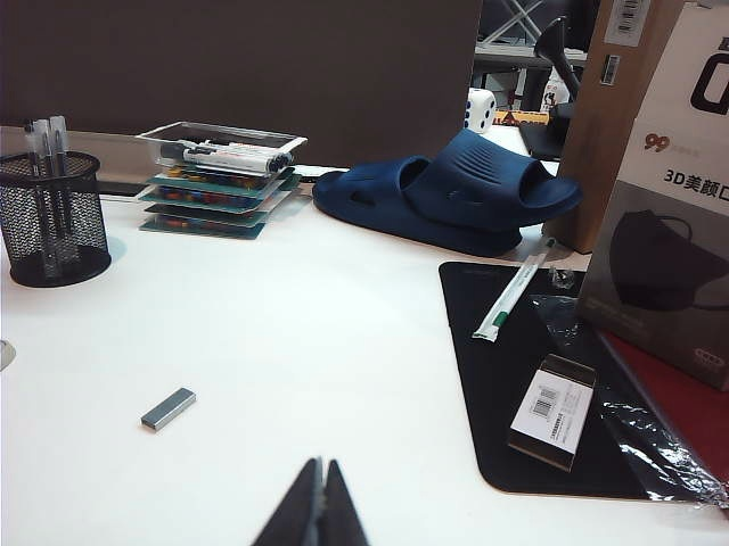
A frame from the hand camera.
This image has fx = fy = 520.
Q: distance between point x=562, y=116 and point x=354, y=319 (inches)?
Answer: About 30.9 inches.
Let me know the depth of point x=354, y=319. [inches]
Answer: About 17.5 inches.
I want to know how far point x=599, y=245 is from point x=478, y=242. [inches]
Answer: About 6.4 inches.
